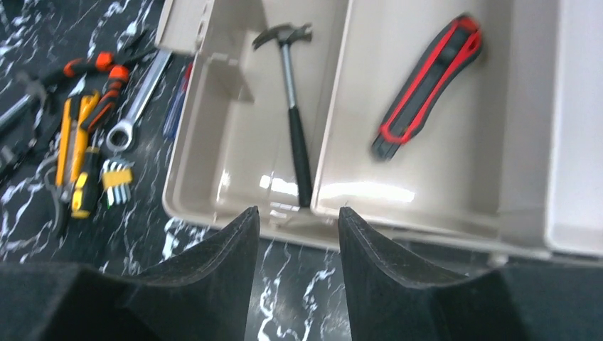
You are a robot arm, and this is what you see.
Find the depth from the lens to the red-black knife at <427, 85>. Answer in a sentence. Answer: The camera is 0.266 metres from the red-black knife at <427, 85>.
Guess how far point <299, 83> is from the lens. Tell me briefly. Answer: 0.414 metres, roughly.
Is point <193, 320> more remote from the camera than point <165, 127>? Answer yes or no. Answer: no
